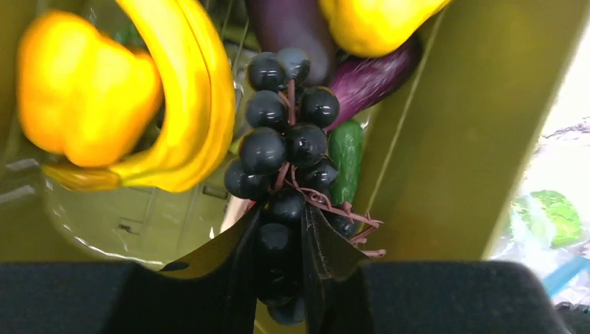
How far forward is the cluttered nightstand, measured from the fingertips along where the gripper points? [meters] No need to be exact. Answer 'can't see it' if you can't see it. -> can't see it
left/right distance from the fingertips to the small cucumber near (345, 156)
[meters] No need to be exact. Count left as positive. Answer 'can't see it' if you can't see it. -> -0.05
